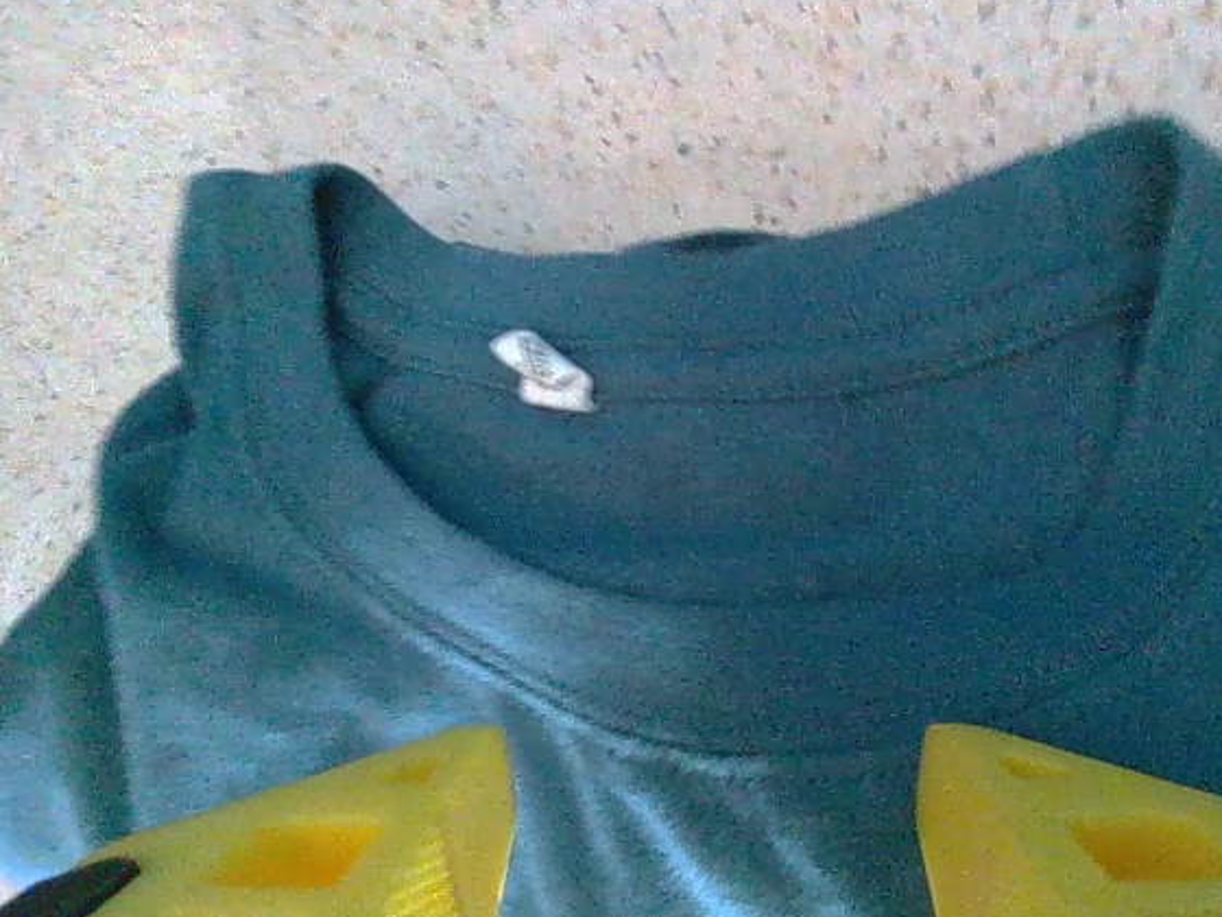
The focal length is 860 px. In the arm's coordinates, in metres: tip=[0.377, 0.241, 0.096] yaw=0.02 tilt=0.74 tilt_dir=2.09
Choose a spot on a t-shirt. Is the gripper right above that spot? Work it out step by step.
T-shirt: at (1007, 453)
Spot straight below the gripper: (773, 743)
Gap right in the image ≈ 0.029 m
Gap up in the image ≈ 0.039 m
Image right, in the arm's axes = (cos(yaw), sin(yaw)) = (cos(0.02), sin(0.02)) = (1.000, 0.020)
Image up, in the arm's axes = (-sin(yaw), cos(yaw)) = (-0.020, 1.000)
Move = gap right · image right + gap up · image up = 0.029 · (1.000, 0.020) + 0.039 · (-0.020, 1.000) = (0.028, 0.040) m
New position = tip + move = (0.377, 0.241) + (0.028, 0.040) = (0.405, 0.281) m
Distance to move = √(0.028² + 0.040²) = 0.049 m
Lined up (within 0.02 m)? 0.049 ≥ 0.02, so no
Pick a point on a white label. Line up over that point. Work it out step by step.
White label: at (555, 383)
Spot straight below the gripper: (773, 743)
Gap right in the image ≈ -0.038 m
Gap up in the image ≈ 0.054 m
Image right, in the arm's axes = (cos(yaw), sin(yaw)) = (cos(0.02), sin(0.02)) = (1.000, 0.020)
Image up, in the arm's axes = (-sin(yaw), cos(yaw)) = (-0.020, 1.000)
Move = gap right · image right + gap up · image up = -0.038 · (1.000, 0.020) + 0.054 · (-0.020, 1.000) = (-0.039, 0.053) m
New position = tip + move = (0.377, 0.241) + (-0.039, 0.053) = (0.338, 0.294) m
Distance to move = √((-0.039)² + 0.053²) = 0.066 m
Already lined up (within 0.02 m)? 0.066 ≥ 0.02, so no
